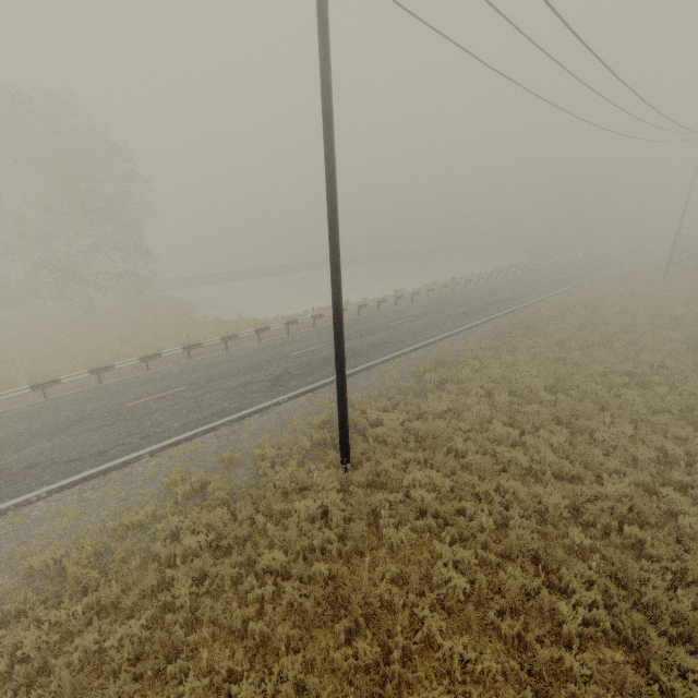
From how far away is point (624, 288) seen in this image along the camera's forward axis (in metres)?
30.1

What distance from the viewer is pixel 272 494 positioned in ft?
27.8

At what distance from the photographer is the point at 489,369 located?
1508 centimetres

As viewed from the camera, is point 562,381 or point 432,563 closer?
point 432,563

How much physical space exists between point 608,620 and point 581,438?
5.68 metres

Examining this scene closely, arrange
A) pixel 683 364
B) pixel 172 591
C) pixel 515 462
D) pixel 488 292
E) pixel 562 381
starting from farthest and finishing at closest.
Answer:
1. pixel 488 292
2. pixel 683 364
3. pixel 562 381
4. pixel 515 462
5. pixel 172 591

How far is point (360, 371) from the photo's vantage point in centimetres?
1600

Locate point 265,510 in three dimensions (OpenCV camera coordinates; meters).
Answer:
(-2.02, 3.91, 8.43)

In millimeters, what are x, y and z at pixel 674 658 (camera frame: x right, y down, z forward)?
(4813, 4572, 5160)

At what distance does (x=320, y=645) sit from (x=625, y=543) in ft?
21.5

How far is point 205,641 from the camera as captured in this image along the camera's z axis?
5.99 meters

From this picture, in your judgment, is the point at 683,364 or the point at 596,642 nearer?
the point at 596,642

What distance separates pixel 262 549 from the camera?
24.4 feet

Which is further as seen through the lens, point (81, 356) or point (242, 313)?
point (242, 313)

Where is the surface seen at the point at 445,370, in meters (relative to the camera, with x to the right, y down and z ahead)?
(4.02, 0.89, 14.53)

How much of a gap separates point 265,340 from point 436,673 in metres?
17.6

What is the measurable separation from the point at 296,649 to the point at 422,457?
5543 millimetres

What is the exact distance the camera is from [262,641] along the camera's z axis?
595 centimetres

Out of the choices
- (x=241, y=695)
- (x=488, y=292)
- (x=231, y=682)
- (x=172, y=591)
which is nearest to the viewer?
(x=241, y=695)

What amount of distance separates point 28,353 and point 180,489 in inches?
749
